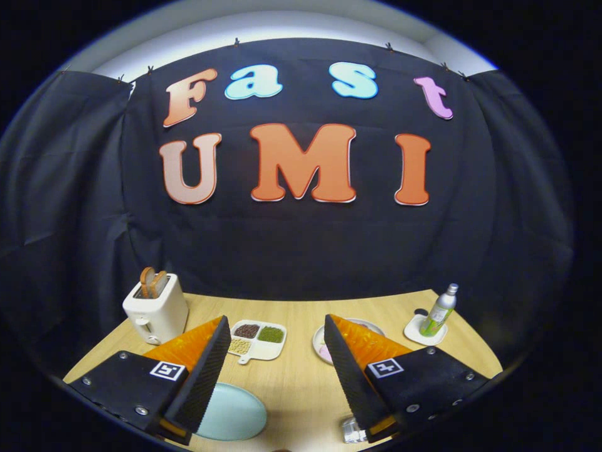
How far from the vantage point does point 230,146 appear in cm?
71.1

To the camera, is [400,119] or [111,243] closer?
[400,119]

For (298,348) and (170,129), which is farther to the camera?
(170,129)

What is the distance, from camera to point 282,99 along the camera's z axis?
25.64 inches

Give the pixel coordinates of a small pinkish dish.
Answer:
(321, 343)

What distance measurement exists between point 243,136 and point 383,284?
34.54 inches

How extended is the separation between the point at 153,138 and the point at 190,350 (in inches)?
43.31

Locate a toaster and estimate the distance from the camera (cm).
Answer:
[156,310], 35.2 cm

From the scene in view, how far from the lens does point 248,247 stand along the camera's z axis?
79.2cm

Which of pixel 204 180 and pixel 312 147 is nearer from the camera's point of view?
pixel 312 147

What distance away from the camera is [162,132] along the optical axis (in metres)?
0.723

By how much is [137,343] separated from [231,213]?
2.094 feet

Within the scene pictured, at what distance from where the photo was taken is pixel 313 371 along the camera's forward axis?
0.353 m

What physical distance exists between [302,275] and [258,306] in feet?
0.776

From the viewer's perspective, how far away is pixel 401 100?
61.2 centimetres

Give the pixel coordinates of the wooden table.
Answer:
(297, 383)

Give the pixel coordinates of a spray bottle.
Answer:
(440, 311)

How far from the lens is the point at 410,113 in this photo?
2.039 feet

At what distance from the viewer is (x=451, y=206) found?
2.283 ft

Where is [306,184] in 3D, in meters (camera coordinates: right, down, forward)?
(0.023, -0.166, 0.714)

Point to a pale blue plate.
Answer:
(238, 414)

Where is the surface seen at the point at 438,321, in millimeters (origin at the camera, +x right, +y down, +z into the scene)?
(374, 278, 394)
